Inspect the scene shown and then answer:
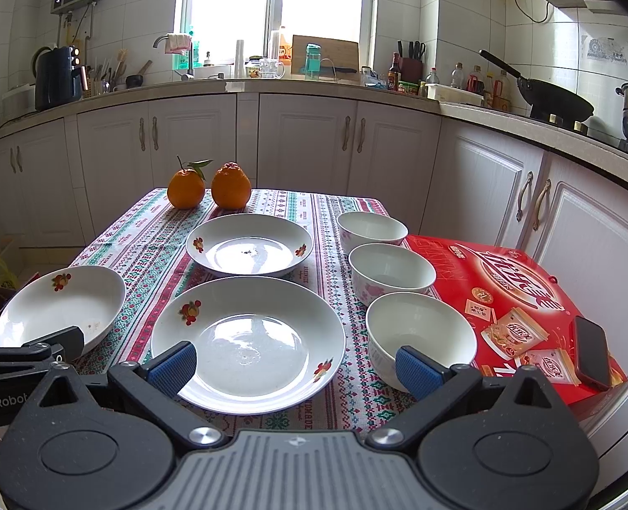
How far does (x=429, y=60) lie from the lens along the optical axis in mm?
1284

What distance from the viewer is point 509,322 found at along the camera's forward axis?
39.1cm

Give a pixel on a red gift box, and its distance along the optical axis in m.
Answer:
(511, 292), 0.457 m

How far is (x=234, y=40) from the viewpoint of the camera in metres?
1.393

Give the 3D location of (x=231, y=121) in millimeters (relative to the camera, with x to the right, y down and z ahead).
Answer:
(-317, -531, 1109)

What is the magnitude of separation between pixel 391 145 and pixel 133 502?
133.3 cm

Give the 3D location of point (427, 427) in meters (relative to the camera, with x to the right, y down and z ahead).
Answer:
(0.026, 0.038, 0.058)

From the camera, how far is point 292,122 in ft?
3.735

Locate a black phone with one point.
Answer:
[592, 351]

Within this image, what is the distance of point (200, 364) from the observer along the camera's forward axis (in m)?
0.263

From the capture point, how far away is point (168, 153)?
3.729 ft

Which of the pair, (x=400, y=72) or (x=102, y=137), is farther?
(x=400, y=72)

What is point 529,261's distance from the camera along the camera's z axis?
57.0 centimetres

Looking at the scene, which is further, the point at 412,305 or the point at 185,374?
the point at 412,305

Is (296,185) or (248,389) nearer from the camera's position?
(248,389)

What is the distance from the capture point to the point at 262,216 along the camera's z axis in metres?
0.510

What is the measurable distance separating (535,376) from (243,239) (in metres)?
0.457

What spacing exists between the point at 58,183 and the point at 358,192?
1435 mm

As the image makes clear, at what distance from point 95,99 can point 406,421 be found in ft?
4.769
